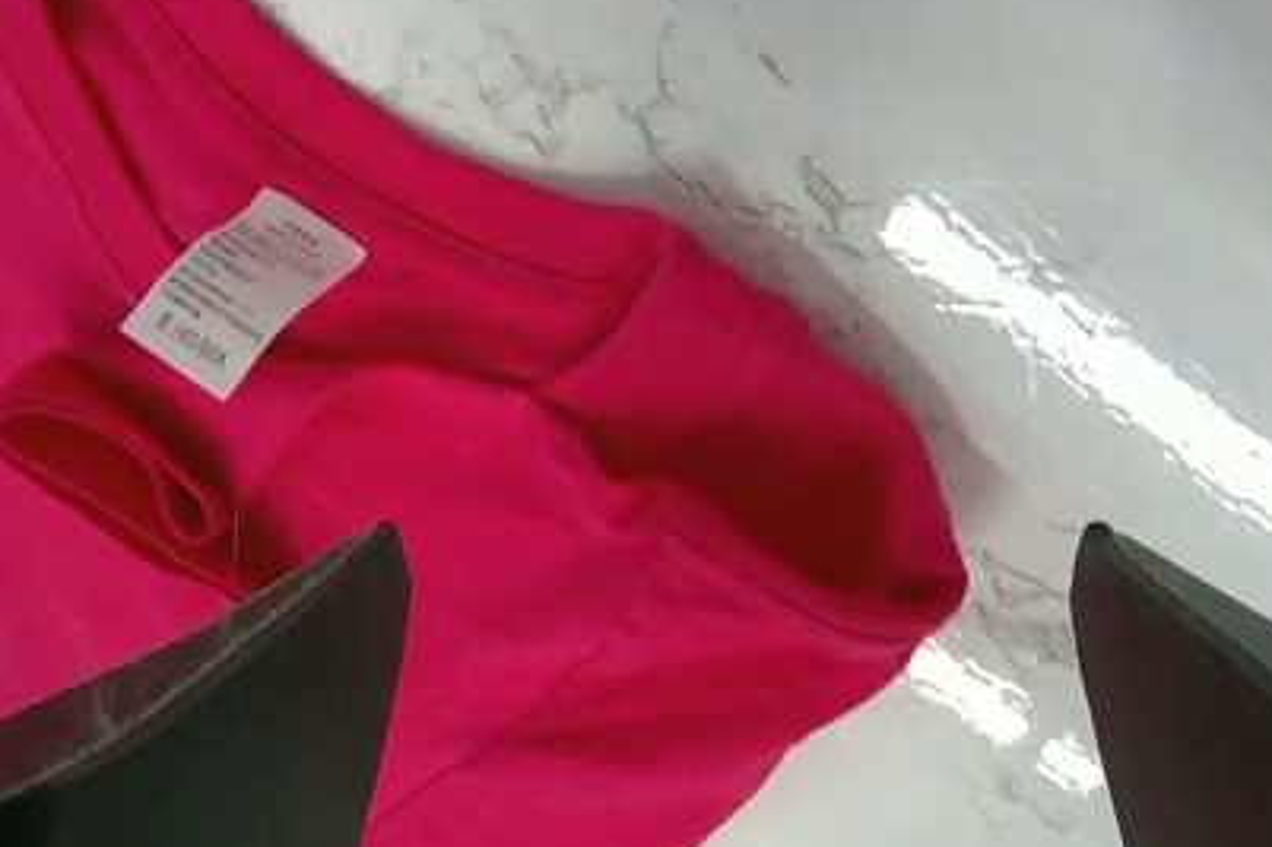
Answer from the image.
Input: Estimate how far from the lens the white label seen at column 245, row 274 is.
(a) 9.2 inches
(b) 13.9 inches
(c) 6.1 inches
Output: a
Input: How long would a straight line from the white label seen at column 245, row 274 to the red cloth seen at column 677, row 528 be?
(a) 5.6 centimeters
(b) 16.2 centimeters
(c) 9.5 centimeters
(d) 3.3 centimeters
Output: c
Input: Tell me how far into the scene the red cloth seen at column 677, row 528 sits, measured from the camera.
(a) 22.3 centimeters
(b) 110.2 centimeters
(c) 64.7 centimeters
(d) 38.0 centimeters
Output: a
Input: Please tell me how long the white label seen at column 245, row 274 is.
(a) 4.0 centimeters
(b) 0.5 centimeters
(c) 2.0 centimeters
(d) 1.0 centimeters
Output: a
